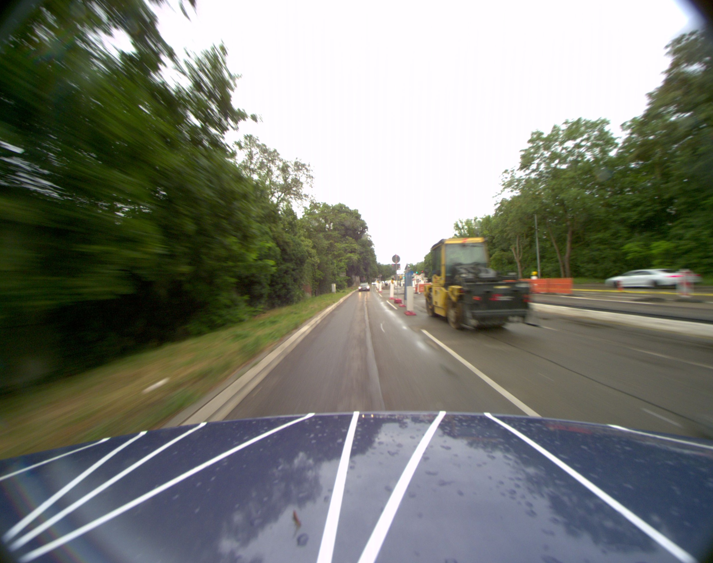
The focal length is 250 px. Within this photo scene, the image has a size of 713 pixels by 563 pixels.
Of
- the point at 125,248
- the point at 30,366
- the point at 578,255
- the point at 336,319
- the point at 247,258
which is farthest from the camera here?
the point at 578,255

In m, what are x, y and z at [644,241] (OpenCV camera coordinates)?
(25.13, -3.52, 22.34)

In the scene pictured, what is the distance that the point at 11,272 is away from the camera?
2434 mm

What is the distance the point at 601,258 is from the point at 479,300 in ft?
104

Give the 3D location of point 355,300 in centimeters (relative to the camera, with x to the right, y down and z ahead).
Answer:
(-13, 168, 2224)

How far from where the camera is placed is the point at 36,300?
3036mm

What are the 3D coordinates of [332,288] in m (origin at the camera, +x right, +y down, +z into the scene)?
(-3.90, 1.10, 40.12)

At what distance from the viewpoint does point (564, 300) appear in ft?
45.5

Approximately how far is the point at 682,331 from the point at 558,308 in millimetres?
5008

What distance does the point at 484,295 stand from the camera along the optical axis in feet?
21.0

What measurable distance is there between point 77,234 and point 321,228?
5424 cm

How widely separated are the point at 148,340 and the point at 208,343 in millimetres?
4816

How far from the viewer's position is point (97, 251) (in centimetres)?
351

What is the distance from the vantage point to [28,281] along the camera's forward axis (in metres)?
3.04

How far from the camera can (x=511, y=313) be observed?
6455mm

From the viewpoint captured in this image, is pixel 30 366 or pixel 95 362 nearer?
pixel 30 366

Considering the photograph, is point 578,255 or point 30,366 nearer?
point 30,366

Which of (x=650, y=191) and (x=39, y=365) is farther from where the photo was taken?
(x=650, y=191)

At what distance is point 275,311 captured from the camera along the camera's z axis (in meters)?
15.3

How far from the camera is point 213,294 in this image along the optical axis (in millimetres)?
10039

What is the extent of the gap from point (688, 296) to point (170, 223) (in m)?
18.6

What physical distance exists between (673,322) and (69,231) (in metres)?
13.7

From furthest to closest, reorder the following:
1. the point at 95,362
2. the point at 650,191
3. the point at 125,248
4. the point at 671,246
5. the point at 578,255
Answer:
the point at 578,255 > the point at 650,191 > the point at 671,246 > the point at 95,362 > the point at 125,248
